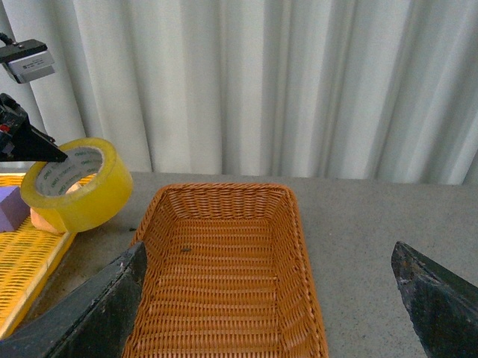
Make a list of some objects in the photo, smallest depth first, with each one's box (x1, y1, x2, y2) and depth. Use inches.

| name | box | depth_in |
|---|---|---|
| orange object | [122, 183, 328, 358] | 17.1 |
| yellow plastic crate | [0, 175, 75, 339] | 18.7 |
| orange object | [30, 182, 82, 233] | 19.6 |
| purple box | [0, 186, 30, 232] | 20.6 |
| white curtain | [0, 0, 478, 184] | 23.3 |

